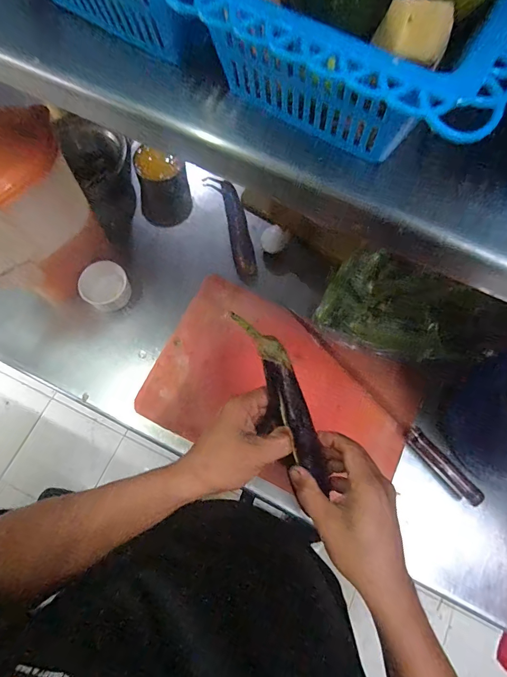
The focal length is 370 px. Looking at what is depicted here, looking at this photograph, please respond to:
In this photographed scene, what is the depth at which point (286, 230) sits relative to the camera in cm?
57.3

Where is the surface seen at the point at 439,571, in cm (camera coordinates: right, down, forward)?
(26.2, 32.7, 52.6)

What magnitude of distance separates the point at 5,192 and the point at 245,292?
0.33 m

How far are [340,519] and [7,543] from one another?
0.28m

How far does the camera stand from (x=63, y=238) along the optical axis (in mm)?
483

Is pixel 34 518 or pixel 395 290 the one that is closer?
pixel 34 518

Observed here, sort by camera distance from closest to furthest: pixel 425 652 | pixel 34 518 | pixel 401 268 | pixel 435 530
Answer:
1. pixel 425 652
2. pixel 34 518
3. pixel 401 268
4. pixel 435 530

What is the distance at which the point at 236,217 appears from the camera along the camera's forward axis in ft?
1.97

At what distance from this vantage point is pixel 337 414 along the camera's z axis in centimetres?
56.6

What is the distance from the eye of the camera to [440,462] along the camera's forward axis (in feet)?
1.57

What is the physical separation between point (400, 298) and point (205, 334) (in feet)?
0.91

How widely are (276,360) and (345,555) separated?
0.17 meters

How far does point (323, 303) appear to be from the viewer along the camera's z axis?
0.54 meters

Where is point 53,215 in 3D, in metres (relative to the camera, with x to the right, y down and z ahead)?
(-0.242, -0.149, 0.452)

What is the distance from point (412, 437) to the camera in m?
0.49

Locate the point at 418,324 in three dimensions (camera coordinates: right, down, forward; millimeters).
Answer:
(217, -18, 491)

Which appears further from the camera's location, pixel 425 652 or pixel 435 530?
pixel 435 530

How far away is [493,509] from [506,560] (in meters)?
0.06

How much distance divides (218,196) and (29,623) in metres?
0.57

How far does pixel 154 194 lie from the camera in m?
0.62

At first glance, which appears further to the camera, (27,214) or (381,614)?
(27,214)

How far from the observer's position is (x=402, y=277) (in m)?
0.49

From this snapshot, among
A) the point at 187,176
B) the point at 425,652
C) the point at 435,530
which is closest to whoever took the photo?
the point at 425,652
